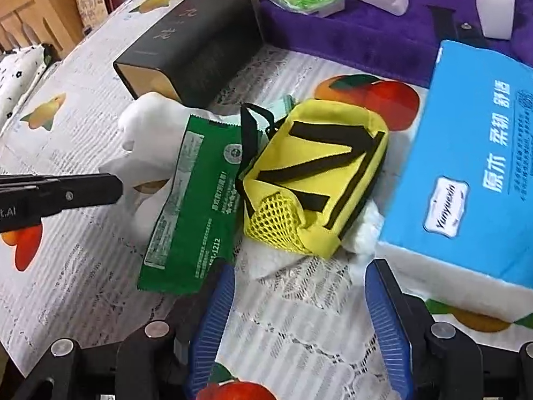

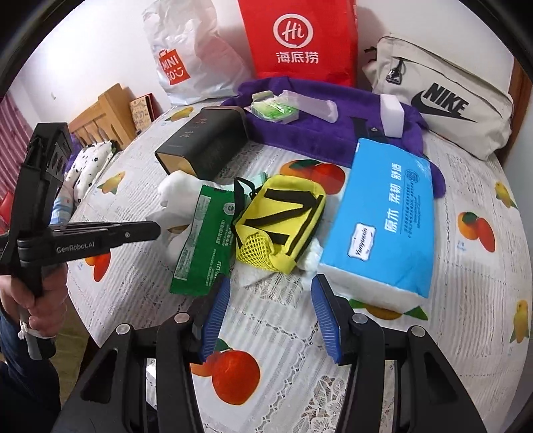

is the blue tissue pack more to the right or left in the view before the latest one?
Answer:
right
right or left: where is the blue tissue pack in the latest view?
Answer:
right
